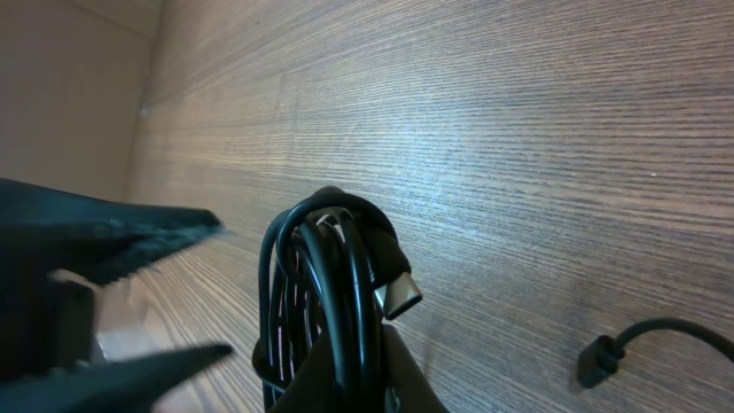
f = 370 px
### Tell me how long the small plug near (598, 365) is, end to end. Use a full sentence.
Along its longest axis, the small plug near (598, 365) measures 0.020 m.

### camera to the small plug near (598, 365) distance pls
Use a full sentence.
In camera coordinates, the small plug near (598, 365) has a depth of 0.151 m.

